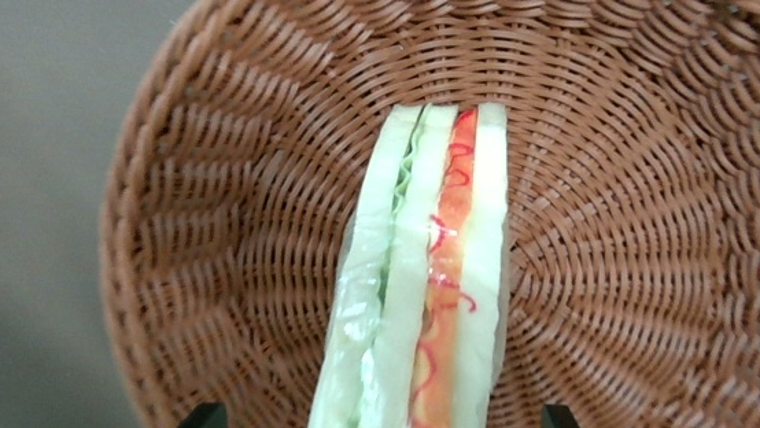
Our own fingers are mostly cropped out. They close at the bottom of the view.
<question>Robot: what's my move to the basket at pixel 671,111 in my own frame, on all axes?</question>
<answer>Move 11.6 centimetres to the right, 9.7 centimetres up and 7.8 centimetres forward.</answer>
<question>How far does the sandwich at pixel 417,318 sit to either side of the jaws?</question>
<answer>For the sandwich at pixel 417,318: 0.9 centimetres to the right.</answer>
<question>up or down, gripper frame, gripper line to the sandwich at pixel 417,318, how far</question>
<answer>Approximately 3.1 centimetres up.</answer>
